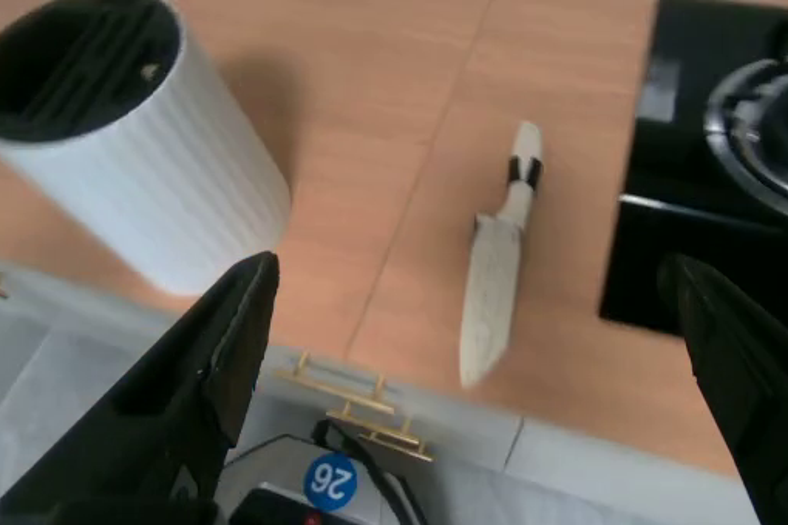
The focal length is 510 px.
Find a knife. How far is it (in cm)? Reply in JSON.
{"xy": [495, 286], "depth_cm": 44.4}
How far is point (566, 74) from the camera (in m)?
0.559
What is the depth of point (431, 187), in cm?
50.5
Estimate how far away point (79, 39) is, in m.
0.334
